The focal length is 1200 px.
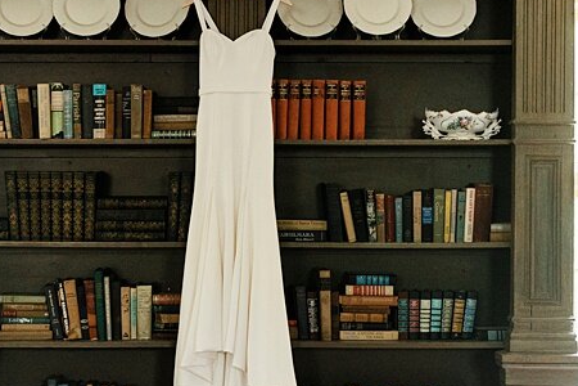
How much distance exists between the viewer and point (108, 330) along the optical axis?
4887 mm

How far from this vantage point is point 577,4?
546cm

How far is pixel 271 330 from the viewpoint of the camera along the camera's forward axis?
4.58 meters

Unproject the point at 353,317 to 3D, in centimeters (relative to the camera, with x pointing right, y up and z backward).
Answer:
(26, -50, -491)

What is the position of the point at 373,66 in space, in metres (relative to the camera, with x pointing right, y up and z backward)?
(0.36, 0.54, -5.17)

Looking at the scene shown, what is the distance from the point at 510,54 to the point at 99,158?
1790mm

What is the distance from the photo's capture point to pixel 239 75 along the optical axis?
15.2ft

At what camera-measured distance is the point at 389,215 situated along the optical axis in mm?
4960

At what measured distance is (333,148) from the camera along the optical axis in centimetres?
508

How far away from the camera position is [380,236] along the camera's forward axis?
4928mm

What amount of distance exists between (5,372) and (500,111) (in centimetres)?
238

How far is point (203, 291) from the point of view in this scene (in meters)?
4.56

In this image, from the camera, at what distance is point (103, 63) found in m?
5.10

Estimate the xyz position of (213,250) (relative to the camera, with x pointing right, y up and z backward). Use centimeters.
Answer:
(-29, -22, -458)

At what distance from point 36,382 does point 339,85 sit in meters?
1.80

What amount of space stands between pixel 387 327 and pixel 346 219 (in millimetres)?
471

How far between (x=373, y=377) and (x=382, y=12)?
60.9 inches

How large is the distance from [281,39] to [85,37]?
32.2 inches
